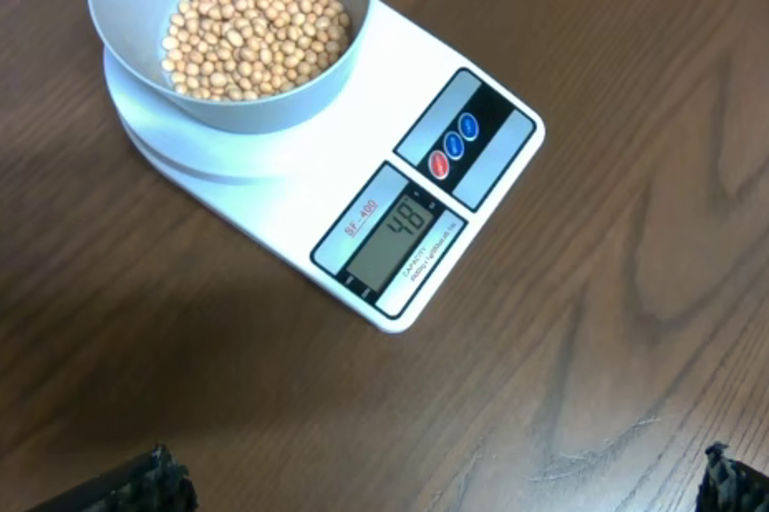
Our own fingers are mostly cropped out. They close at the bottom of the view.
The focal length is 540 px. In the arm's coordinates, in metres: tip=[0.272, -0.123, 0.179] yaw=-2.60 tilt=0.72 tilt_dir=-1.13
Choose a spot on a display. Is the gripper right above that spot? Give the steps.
Display: pixel (405, 222)
Where the gripper would land: (415, 458)
Offset right in the picture ≈ -0.008 m
Offset up in the picture ≈ 0.118 m
Picture right, in the arm's axes = (cos(yaw), sin(yaw)) = (cos(-2.60), sin(-2.60)) = (-0.857, -0.516)
Picture up, in the arm's axes = (-sin(yaw), cos(yaw)) = (0.516, -0.857)
Move = offset right * picture right + offset up * picture up = -0.008 * (-0.857, -0.516) + 0.118 * (0.516, -0.857) = (0.068, -0.097) m
Target = tip + move = (0.272, -0.123) + (0.068, -0.097) = (0.340, -0.220) m
Length of the move = sqrt(0.068^2 + (-0.097)^2) = 0.118 m
Lined up (within 0.02 m)? 0.118 >= 0.02, so no
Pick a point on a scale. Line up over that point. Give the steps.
Scale: pixel (365, 191)
Where the gripper would land: (415, 458)
Offset right in the picture ≈ -0.030 m
Offset up in the picture ≈ 0.133 m
Picture right, in the arm's axes = (cos(yaw), sin(yaw)) = (cos(-2.60), sin(-2.60)) = (-0.857, -0.516)
Picture up, in the arm's axes = (-sin(yaw), cos(yaw)) = (0.516, -0.857)
Move = offset right * picture right + offset up * picture up = -0.030 * (-0.857, -0.516) + 0.133 * (0.516, -0.857) = (0.094, -0.099) m
Target = tip + move = (0.272, -0.123) + (0.094, -0.099) = (0.366, -0.222) m
Length of the move = sqrt(0.094^2 + (-0.099)^2) = 0.137 m
Lined up before moving (within 0.02 m)? 0.137 >= 0.02, so no
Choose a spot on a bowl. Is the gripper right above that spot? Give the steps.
Bowl: pixel (275, 108)
Where the gripper would land: (415, 458)
Offset right in the picture ≈ -0.064 m
Offset up in the picture ≈ 0.145 m
Picture right, in the arm's axes = (cos(yaw), sin(yaw)) = (cos(-2.60), sin(-2.60)) = (-0.857, -0.516)
Picture up, in the arm's axes = (-sin(yaw), cos(yaw)) = (0.516, -0.857)
Move = offset right * picture right + offset up * picture up = -0.064 * (-0.857, -0.516) + 0.145 * (0.516, -0.857) = (0.130, -0.091) m
Target = tip + move = (0.272, -0.123) + (0.130, -0.091) = (0.402, -0.214) m
Length of the move = sqrt(0.130^2 + (-0.091)^2) = 0.159 m
Lined up (within 0.02 m)? 0.159 >= 0.02, so no
